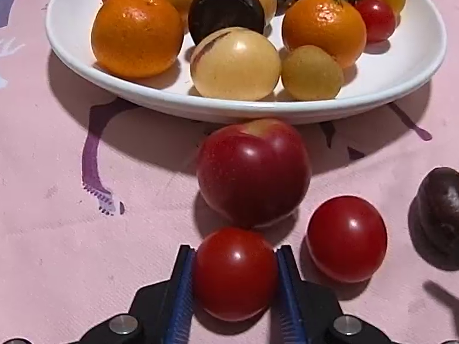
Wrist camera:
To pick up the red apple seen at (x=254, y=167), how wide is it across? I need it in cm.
Roughly 3.8cm
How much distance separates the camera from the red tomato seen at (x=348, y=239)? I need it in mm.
Roughly 111mm
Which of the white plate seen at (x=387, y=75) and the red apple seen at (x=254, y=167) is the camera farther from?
The white plate
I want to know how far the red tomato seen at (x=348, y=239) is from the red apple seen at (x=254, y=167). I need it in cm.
Roughly 3.9cm
